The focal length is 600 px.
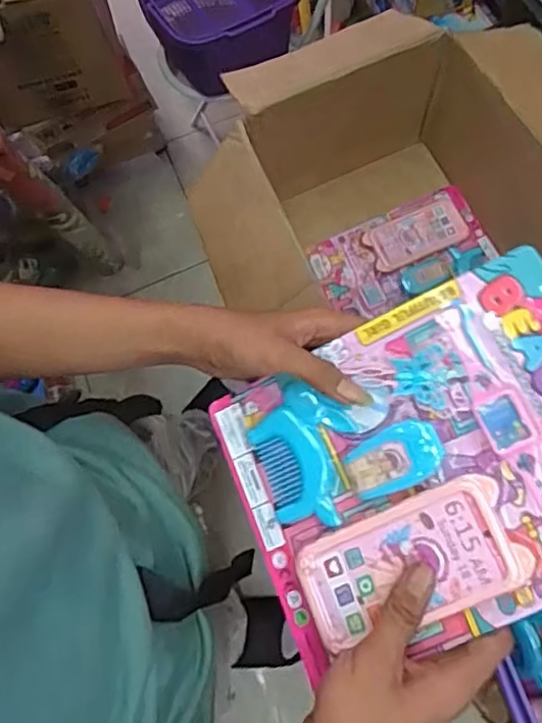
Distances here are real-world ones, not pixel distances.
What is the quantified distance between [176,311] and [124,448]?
5.66 inches

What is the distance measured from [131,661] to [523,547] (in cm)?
24.5

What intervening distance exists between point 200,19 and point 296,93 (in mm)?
898

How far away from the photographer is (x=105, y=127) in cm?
134.5

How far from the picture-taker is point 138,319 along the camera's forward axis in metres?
0.459

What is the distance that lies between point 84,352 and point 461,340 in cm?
27.8

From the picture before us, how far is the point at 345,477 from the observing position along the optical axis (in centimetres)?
46.0

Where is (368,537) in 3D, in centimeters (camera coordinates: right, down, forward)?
(6.9, 11.2, 44.9)

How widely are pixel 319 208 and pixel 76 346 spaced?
555 millimetres

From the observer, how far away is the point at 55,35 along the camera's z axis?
1.018 metres

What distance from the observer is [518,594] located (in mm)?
425

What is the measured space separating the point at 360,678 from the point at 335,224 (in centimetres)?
65.3

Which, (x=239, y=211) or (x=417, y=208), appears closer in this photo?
(x=239, y=211)

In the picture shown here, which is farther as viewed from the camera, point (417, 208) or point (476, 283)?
point (417, 208)

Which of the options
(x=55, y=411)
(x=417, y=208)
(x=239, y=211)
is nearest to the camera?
(x=55, y=411)

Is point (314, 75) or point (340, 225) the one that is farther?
point (340, 225)

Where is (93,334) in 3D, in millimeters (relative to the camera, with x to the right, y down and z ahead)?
(-130, -26, 462)

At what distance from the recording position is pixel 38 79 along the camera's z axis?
43.77 inches

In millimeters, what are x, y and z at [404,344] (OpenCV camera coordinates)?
(100, -18, 450)

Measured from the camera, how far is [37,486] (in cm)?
39.7

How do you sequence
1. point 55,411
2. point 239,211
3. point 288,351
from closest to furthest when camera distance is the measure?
point 288,351
point 55,411
point 239,211

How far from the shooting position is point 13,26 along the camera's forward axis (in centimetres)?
97.5

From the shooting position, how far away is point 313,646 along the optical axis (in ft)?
1.525
